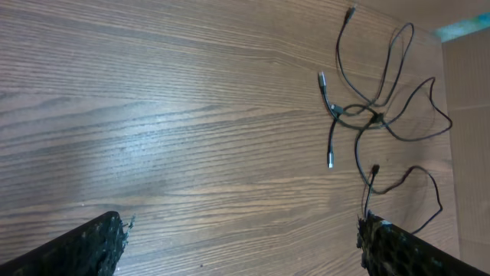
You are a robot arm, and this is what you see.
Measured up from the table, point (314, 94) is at 0.000 m.
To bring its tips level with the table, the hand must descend 0.257 m.
